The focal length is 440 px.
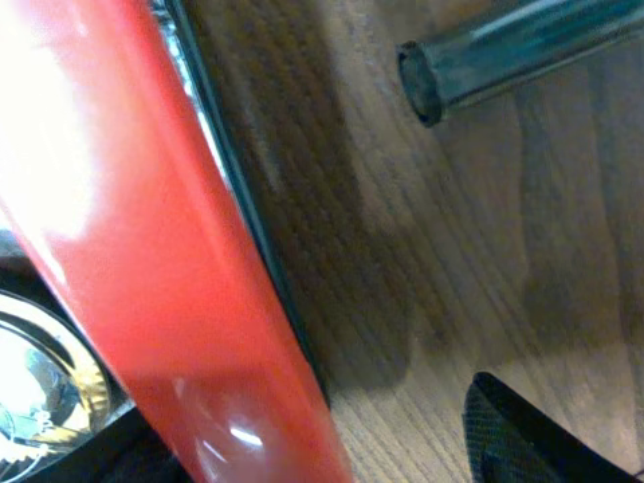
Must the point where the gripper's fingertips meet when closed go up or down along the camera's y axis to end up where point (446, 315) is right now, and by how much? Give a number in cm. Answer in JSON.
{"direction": "up", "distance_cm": 1.7}

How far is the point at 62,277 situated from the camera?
4.6 centimetres

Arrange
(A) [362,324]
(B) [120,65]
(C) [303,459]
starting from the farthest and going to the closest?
(A) [362,324] > (C) [303,459] > (B) [120,65]

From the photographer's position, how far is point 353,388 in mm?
103

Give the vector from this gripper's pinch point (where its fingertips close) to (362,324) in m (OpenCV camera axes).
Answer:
(0.008, -0.016, 0.002)

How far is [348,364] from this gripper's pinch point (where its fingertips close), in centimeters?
0.9

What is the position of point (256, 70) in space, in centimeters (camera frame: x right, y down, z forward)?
(-1.1, -3.0, 7.6)

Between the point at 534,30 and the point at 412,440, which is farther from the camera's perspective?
the point at 412,440

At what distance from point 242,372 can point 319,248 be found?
39mm

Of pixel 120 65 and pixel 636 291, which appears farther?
pixel 636 291

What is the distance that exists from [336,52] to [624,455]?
0.134 m

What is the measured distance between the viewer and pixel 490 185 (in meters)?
0.088

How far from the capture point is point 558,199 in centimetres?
9.0

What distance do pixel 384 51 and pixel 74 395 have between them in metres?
0.088

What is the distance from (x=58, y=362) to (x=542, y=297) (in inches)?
4.03

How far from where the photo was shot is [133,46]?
38mm

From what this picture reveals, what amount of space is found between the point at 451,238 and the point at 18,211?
0.245 ft

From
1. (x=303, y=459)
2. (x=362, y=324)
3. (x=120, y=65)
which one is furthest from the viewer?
(x=362, y=324)

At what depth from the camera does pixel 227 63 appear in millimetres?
75

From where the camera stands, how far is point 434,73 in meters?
0.066

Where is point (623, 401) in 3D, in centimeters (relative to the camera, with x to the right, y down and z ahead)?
(8.0, 4.3, 11.3)

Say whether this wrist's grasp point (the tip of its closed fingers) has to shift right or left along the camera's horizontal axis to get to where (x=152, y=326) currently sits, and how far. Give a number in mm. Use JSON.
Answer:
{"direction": "left", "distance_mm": 21}

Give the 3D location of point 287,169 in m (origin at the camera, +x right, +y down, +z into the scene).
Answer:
(-0.006, -0.014, 0.083)

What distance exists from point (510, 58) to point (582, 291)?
0.196 ft

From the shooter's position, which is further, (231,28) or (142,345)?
(231,28)

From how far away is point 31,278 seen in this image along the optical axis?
0.284 ft

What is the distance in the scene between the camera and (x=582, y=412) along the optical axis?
113 millimetres
